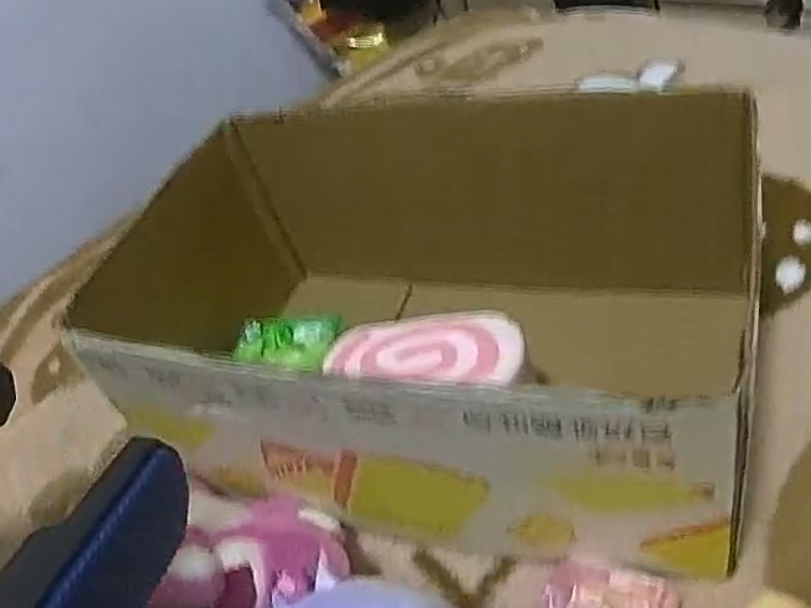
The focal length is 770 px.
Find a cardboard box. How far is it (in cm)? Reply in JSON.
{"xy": [605, 222], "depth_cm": 33.0}
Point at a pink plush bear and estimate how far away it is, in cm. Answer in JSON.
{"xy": [252, 570], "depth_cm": 22.8}
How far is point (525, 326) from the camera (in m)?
0.354
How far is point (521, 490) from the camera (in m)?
0.224
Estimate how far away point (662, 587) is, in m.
0.233
